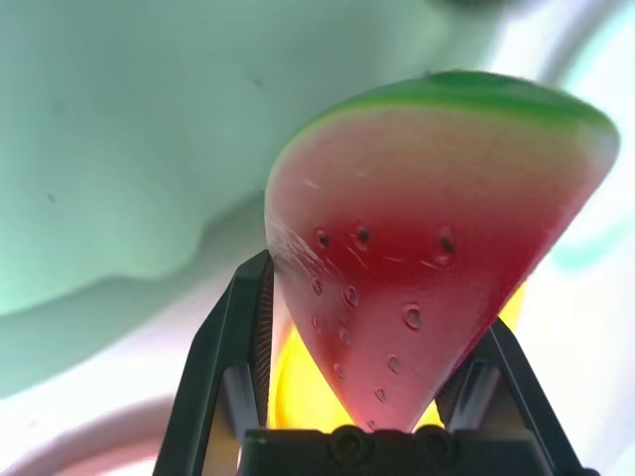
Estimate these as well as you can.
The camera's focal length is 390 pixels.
Prompt: Taking pixel (414, 220) as the reference, how far behind it is pixel (253, 55) in depth? A rough figure will do.
Response: 3 inches

Prompt: How much distance separates the camera from the red watermelon wedge seen at (397, 259)? A rough figure will do.
Response: 3 inches

Prompt: What's farther from the viewpoint: pixel (342, 225) or pixel (48, 43)?
Response: pixel (48, 43)

Prompt: Between pixel (309, 405) and the red watermelon wedge seen at (397, 259), how far is it? A rough figure will do.
Response: 7 inches

Prompt: Need depth of pixel (422, 235) from the camera. A rough figure will do.
Response: 3 inches

Prompt: the camera and pixel (309, 405) less than 3.5 inches apart? (Y/N)
Response: N

Prompt: Under 9.2 inches from the camera, pixel (311, 228)? (Y/N)
Response: Y

